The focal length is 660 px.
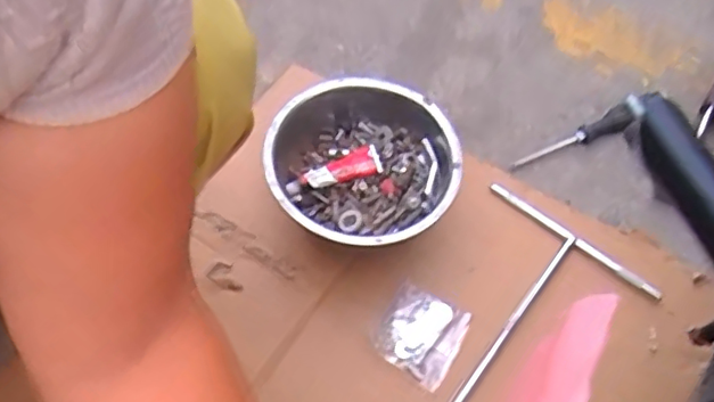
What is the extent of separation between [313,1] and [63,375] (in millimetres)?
626

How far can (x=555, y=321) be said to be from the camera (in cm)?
62.4

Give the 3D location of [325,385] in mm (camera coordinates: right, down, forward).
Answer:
(-28, 164, 600)

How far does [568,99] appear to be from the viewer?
764 millimetres

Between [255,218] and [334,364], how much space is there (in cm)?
16.9

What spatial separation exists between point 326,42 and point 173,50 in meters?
0.572

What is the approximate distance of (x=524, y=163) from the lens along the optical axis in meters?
0.722

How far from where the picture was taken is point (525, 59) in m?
0.785

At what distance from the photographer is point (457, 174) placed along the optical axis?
61.1 cm

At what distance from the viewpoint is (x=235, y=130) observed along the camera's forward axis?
34.8 centimetres

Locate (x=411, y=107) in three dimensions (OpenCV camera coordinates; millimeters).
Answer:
(56, -95, 666)

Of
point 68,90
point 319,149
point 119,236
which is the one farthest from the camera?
point 319,149

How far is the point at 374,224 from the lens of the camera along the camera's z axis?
0.638 meters

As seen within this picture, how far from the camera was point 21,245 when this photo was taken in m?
0.271

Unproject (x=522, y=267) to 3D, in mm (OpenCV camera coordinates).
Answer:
(165, 66, 665)

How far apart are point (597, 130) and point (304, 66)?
34.6cm

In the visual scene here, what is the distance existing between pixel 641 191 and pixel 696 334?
0.714 feet

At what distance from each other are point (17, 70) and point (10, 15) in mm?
18

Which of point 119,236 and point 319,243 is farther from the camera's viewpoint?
point 319,243

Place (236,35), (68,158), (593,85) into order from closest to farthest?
(68,158) → (236,35) → (593,85)

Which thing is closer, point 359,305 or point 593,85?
point 359,305

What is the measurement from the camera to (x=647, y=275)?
2.167 ft

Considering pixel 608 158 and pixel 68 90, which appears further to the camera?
pixel 608 158
